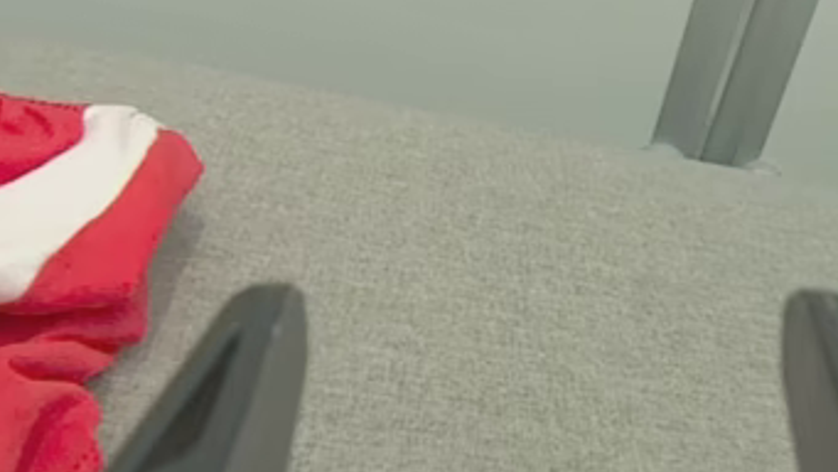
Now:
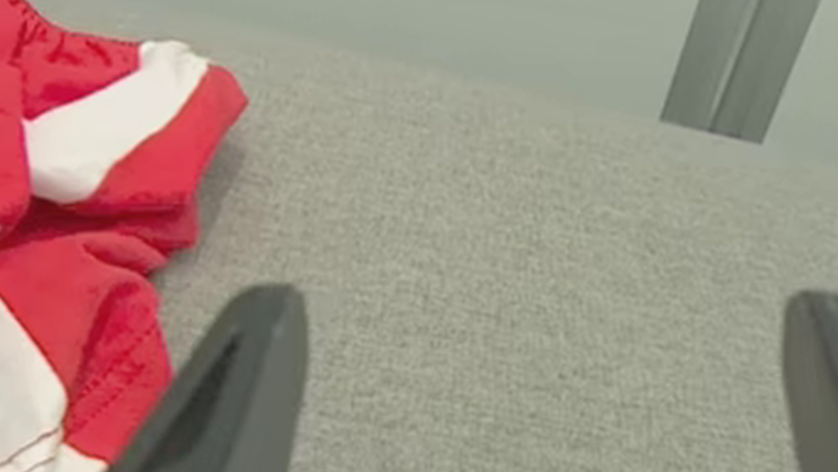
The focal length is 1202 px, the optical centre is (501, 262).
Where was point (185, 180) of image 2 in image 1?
[130, 269]
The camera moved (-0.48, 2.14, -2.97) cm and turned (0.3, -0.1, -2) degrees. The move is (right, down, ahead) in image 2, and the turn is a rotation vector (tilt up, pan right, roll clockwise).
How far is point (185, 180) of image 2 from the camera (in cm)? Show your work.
Same point in image 1: (130, 269)
Lens distortion: small
With the camera's turn undone = (130, 269) rotated by (-0.3, 0.1, 2) degrees = (132, 262)
Disparity in y = 262 - 180 = 82 px
Pixels from centre = 262 - 262 = 0 px
Depth = (focal length * move down - pixels from centre * move ahead) / disparity = (1202 * 2.14 - 0 * (-2.97)) / 82 = (2572.28 - 0) / 82 = 2572.28 / 82 = 31.4 cm
